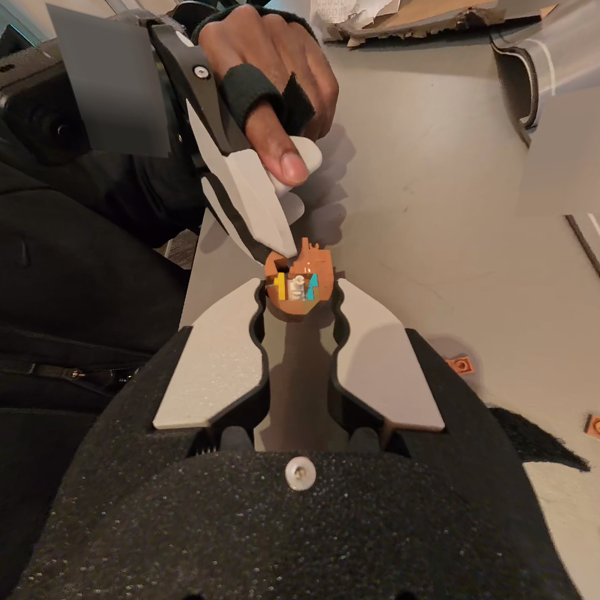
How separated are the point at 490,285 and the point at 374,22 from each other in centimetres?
34.3

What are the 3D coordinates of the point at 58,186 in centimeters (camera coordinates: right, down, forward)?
(-27.6, -13.0, 28.7)

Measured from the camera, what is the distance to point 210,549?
40 mm

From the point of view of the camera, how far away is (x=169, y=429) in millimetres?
61

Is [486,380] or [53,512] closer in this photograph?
[53,512]

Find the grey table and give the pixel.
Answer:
(438,194)

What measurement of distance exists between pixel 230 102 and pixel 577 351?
0.20m

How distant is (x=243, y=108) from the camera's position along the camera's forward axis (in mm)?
121

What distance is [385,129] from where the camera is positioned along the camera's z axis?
0.22 meters

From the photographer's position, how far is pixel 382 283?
0.17m

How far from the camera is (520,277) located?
132 millimetres

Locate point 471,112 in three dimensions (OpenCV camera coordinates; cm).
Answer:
(12.6, -13.8, 18.6)

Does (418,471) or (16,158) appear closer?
(418,471)

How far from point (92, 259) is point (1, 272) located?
6.7 centimetres

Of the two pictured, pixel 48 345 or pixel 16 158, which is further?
pixel 16 158

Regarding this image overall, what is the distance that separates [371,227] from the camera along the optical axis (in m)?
0.19

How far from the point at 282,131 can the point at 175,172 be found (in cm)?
24.0

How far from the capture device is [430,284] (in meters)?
0.15
